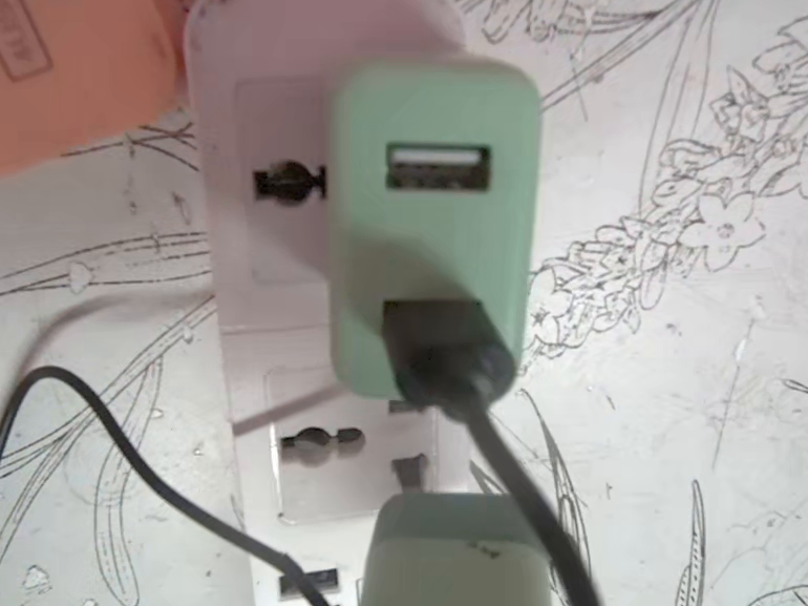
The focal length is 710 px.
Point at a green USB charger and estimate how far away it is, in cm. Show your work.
Location: (434, 159)
Edges: (330, 223), (532, 233)
Size in the image = sqrt((532 - 330)**2 + (233 - 223)**2) = 202 px
True size ~ 2.5 cm
Depth = focal length * true size / size in the image = 710 * 2.5 / 202 = 8.8 cm
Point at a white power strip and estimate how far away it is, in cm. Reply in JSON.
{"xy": [273, 37], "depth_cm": 11.7}
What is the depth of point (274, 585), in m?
0.155
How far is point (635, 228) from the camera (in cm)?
17.6
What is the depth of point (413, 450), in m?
0.149
